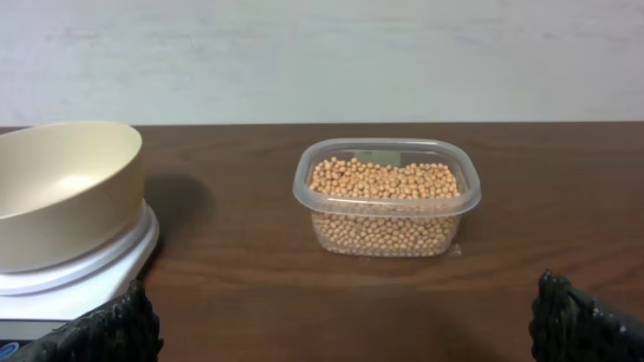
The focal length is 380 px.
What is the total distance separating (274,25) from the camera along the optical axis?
1.792 ft

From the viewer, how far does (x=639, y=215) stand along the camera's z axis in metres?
0.378

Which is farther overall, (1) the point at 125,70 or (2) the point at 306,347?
(1) the point at 125,70

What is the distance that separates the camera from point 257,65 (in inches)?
22.77

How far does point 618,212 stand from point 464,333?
244 mm

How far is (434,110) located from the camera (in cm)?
59.9

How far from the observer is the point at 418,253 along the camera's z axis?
1.112 feet

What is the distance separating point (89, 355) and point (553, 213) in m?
0.427

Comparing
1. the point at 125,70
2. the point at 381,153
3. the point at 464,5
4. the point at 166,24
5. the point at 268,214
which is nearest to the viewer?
the point at 381,153

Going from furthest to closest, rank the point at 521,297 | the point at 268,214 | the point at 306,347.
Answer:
1. the point at 268,214
2. the point at 521,297
3. the point at 306,347

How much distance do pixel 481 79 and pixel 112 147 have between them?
1.635 feet

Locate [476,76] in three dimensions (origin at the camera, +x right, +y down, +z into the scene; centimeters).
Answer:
(23.3, -15.7, 56.7)

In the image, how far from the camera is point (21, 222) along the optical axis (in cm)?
25.5

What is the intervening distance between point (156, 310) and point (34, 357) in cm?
26.9

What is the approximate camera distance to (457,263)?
33.6 centimetres

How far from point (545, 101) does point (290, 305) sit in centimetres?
51.3

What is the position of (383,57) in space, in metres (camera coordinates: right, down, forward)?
(0.091, -0.181, 0.561)

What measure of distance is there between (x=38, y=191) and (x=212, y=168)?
0.187 m

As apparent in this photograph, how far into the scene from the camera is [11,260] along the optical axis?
272 mm

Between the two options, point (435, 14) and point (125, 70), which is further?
point (125, 70)

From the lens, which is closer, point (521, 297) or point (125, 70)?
point (521, 297)

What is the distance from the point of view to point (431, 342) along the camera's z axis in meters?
0.271

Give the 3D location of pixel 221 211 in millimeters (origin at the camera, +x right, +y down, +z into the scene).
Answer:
(-110, 33, 426)
